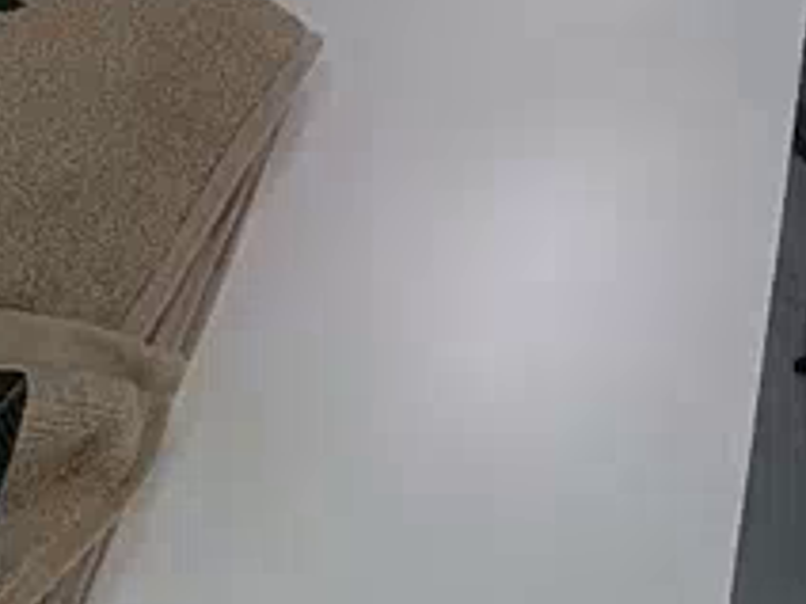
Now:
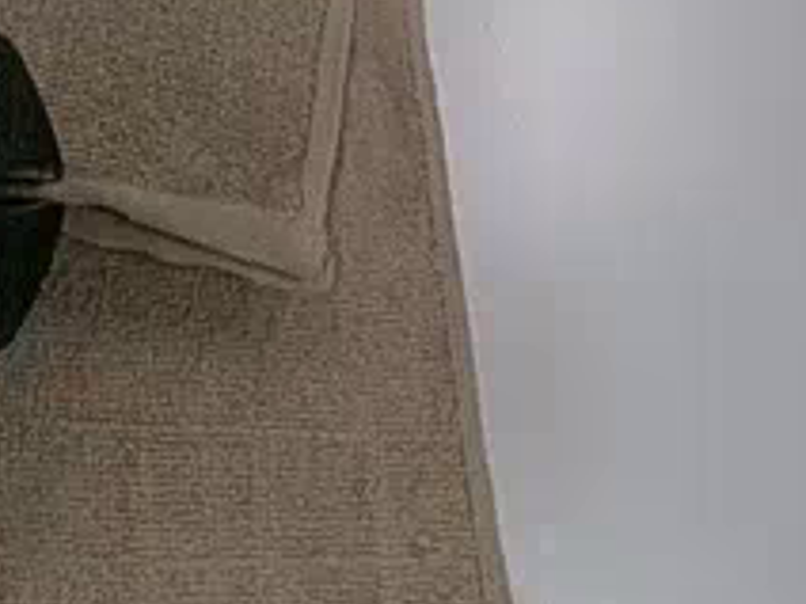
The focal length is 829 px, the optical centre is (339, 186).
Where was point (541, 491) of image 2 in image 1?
out of view
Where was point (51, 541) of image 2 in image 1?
out of view
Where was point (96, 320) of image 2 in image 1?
out of view
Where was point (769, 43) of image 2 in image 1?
out of view
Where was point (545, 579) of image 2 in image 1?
out of view
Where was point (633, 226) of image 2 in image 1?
out of view
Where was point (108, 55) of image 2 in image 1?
out of view
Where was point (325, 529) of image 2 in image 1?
out of view
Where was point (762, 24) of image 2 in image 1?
out of view
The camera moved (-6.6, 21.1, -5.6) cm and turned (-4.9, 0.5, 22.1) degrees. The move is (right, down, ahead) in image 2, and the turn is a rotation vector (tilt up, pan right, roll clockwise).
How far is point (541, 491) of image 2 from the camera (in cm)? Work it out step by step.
Match in image 1: out of view, so can't triangulate
Depth ≈ 23.9 cm
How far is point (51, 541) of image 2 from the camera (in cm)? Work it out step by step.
Match in image 1: out of view, so can't triangulate
Depth ≈ 20.3 cm
